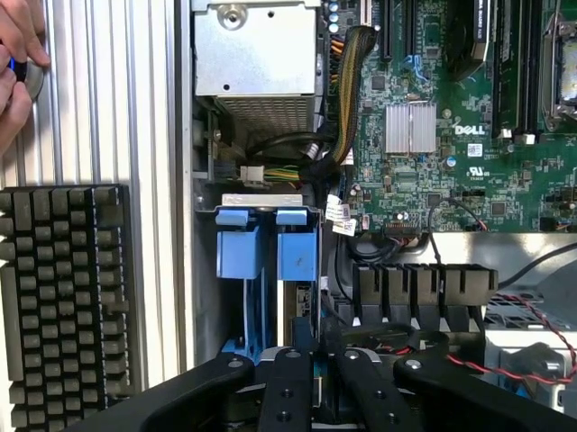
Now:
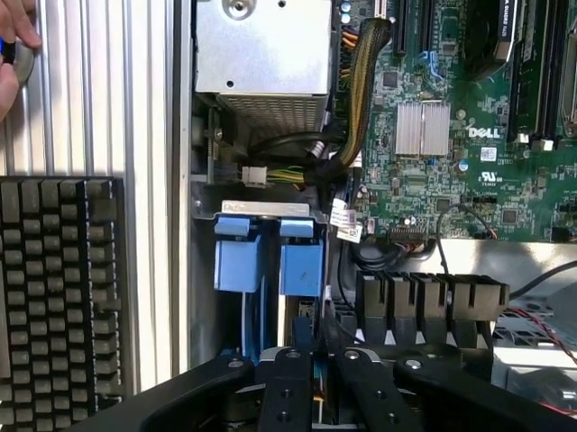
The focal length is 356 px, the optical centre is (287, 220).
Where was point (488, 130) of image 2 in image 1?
[473, 127]
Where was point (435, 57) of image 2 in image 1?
[420, 60]
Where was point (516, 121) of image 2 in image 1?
[499, 118]
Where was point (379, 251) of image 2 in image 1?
[374, 246]
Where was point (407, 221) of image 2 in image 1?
[400, 216]
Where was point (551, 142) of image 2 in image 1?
[533, 136]
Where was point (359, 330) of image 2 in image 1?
[356, 318]
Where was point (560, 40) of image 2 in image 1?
[536, 41]
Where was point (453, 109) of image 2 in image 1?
[438, 108]
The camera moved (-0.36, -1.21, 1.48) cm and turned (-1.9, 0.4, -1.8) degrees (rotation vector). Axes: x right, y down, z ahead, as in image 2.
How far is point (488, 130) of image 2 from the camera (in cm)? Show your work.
In image 1: (473, 127)
Lens distortion: small
With the camera's turn undone = (473, 127) rotated by (1.9, -0.4, 1.8) degrees = (475, 121)
Shift in x = 475 − 488 = -13 px
Pixels from centre = 475 − 287 = 188 px
Depth = (focal length × move right − pixels from centre × move ahead) ÷ shift = (356 × (-0.36) − 188 × 1.48) ÷ (-13) = (-128.16 − 278.24) ÷ (-13) = -406.4 ÷ (-13) = 31.3 cm
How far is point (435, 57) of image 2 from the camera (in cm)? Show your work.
In image 1: (420, 60)
Lens distortion: small
With the camera's turn undone = (420, 60) rotated by (1.9, -0.4, 1.8) degrees = (424, 50)
Shift in x = 424 − 435 = -11 px
Pixels from centre = 424 − 287 = 137 px
Depth = (focal length × move right − pixels from centre × move ahead) ÷ shift = (356 × (-0.36) − 137 × 1.48) ÷ (-11) = (-128.16 − 202.76) ÷ (-11) = -330.92 ÷ (-11) = 30.1 cm
